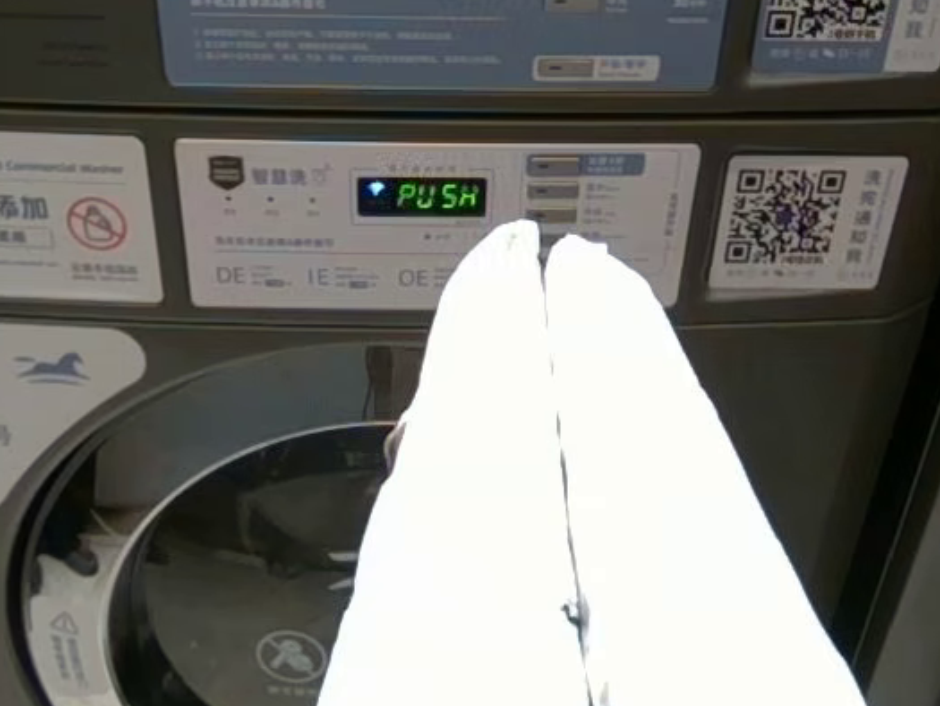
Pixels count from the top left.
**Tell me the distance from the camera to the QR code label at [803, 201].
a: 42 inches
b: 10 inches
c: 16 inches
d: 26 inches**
d

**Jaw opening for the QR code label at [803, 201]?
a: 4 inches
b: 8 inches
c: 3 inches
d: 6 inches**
a

